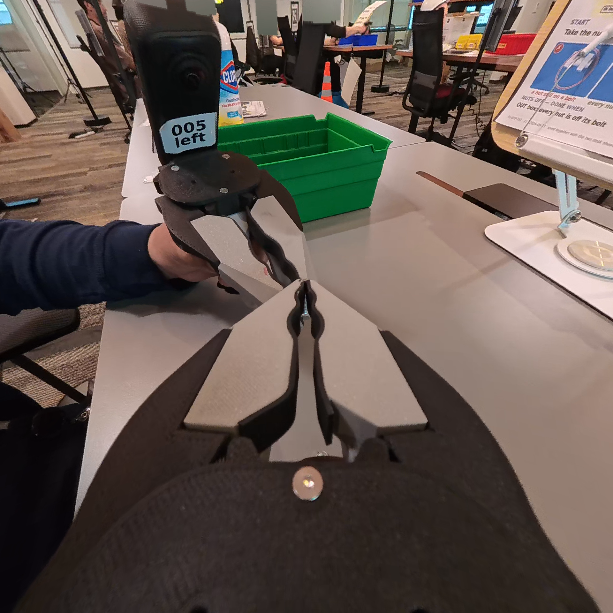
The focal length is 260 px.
[request] Which is closer to where the photo was taken from, the bottle seen at <230, 89> or pixel <288, 67>?
[reply] the bottle seen at <230, 89>
[request] Measure how far the bottle seen at <230, 89> and the green bin seen at <315, 172> are from each other. A rough figure will do.
[reply] 473 millimeters
[request] In this photo, does the green bin seen at <315, 172> lie less than 190 millimeters from the point the shot was taken from? Return a boolean.
[reply] false
[request] Of the two, pixel <64, 155> and pixel <182, 414>, which one is farther back?
[reply] pixel <64, 155>
[request] Say the depth of the white stand seen at <544, 238>. A rough figure will do.
[reply] 367 millimeters
[request] What distance is pixel <482, 255> from the camera at? A rough figure will do.
[reply] 352 millimeters
